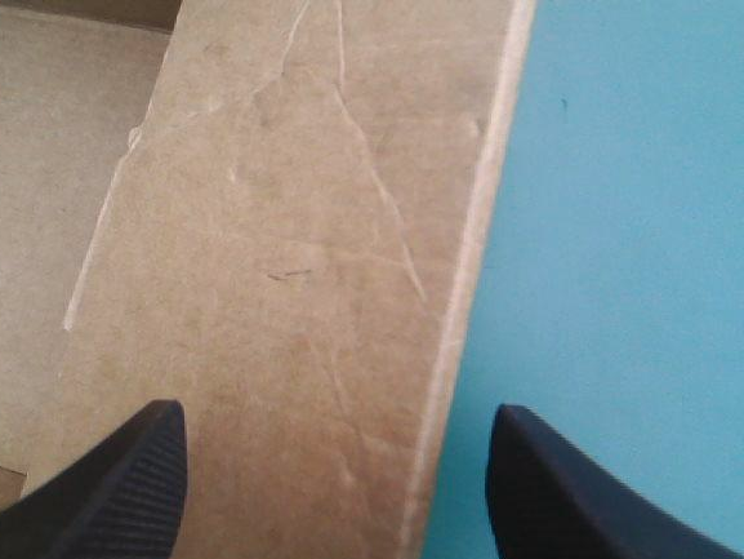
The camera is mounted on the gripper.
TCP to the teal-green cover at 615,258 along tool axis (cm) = 10.8
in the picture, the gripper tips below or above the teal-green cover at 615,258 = below
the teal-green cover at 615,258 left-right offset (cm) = right 9.7
